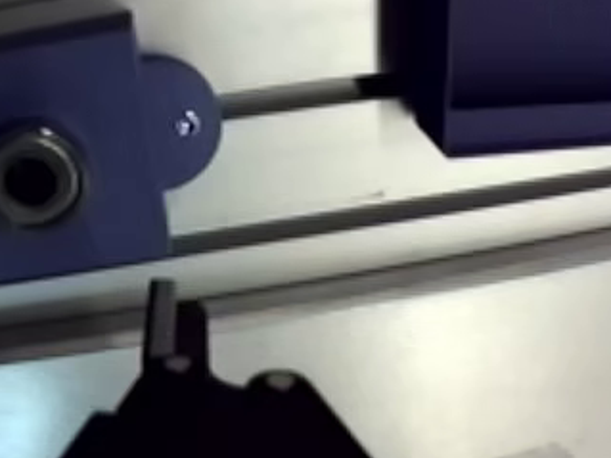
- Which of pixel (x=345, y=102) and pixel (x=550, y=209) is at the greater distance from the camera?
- pixel (x=550, y=209)
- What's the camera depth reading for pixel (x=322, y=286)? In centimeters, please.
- approximately 28.1 centimetres
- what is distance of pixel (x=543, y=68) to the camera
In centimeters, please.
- approximately 25.0 centimetres
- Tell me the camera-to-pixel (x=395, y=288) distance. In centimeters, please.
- approximately 28.2 centimetres
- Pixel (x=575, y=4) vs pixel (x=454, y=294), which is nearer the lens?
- pixel (x=575, y=4)
